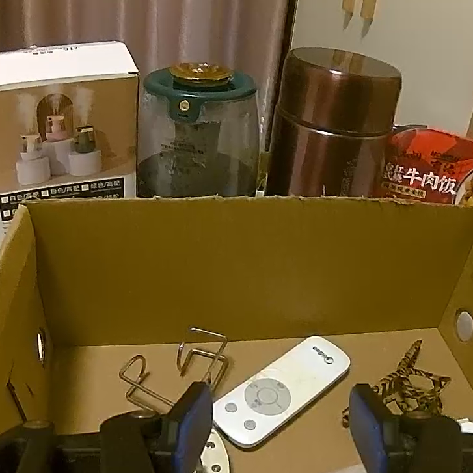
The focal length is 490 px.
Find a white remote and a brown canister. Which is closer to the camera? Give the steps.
White remote: pixel (250, 412), depth ~ 31.3 cm
Brown canister: pixel (337, 98), depth ~ 39.7 cm
Compare the depths: 31.3 < 39.7
Answer: white remote
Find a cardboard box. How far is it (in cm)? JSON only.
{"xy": [55, 112], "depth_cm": 32.6}
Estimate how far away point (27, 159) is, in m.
0.336
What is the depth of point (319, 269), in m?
0.350
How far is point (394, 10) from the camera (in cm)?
73.0
